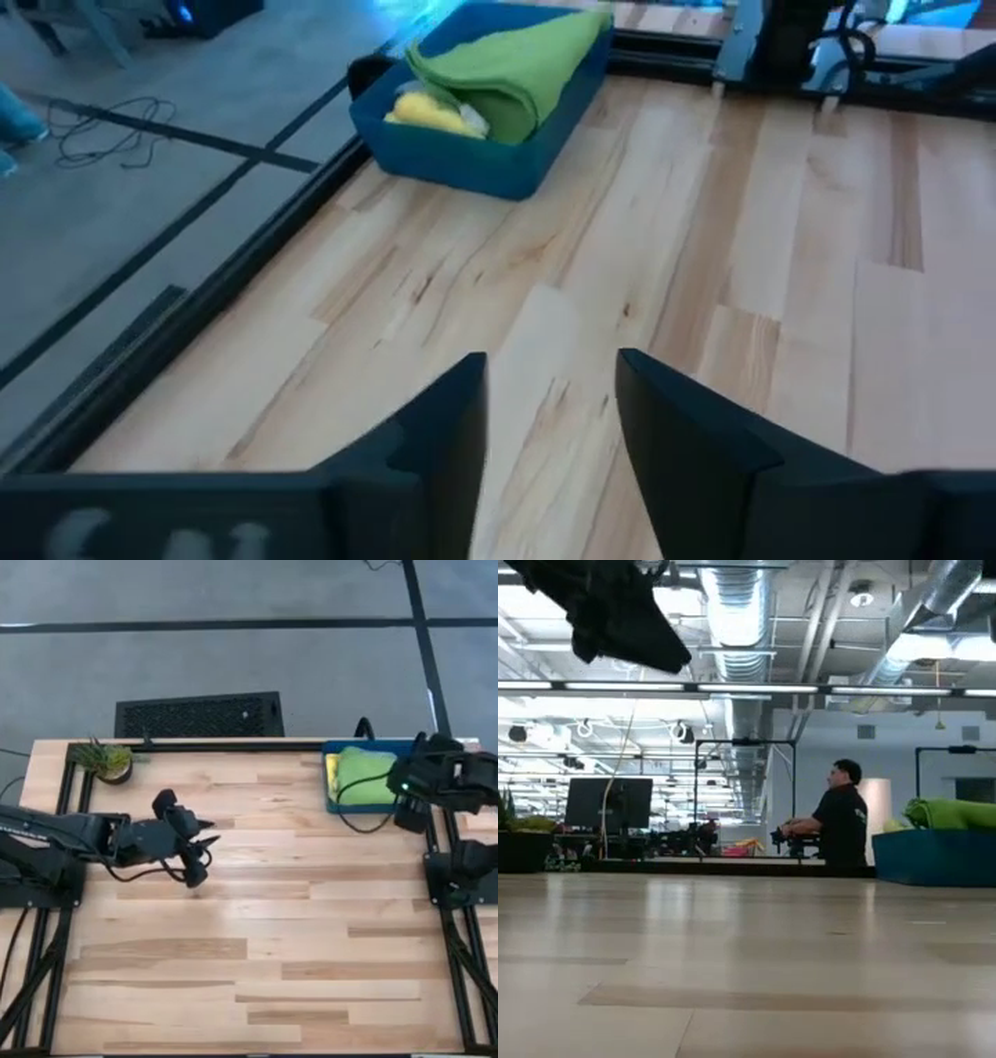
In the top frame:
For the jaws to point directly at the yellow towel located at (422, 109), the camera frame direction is up.
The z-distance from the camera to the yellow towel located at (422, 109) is 424 mm.
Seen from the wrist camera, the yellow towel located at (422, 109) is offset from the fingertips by 79 mm left.
